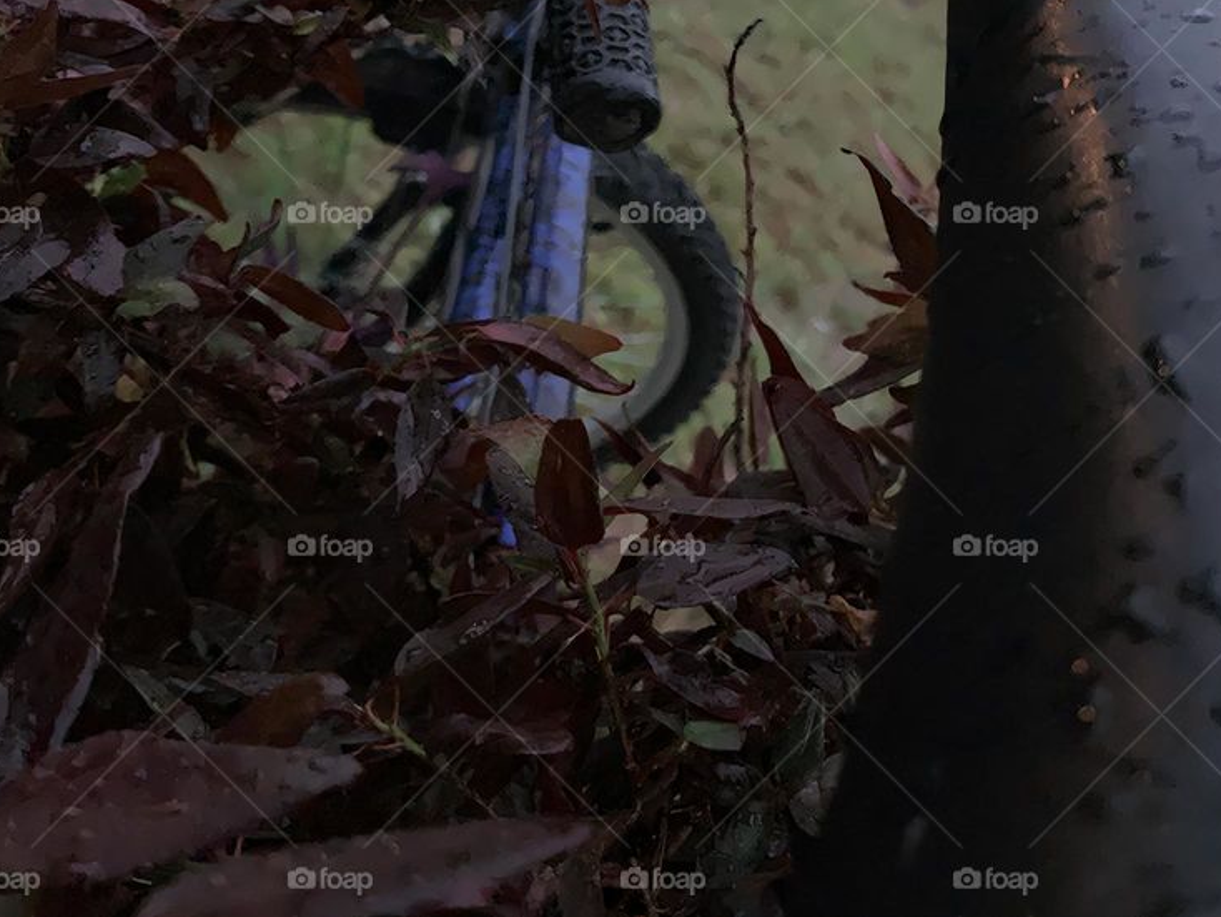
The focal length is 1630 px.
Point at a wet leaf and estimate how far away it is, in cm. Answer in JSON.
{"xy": [375, 859], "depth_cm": 29.0}
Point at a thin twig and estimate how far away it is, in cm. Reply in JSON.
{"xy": [746, 260], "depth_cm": 48.6}
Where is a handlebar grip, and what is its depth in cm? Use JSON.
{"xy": [603, 50], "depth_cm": 52.9}
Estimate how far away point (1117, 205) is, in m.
0.303
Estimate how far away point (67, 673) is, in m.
0.330
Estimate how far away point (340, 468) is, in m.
0.414
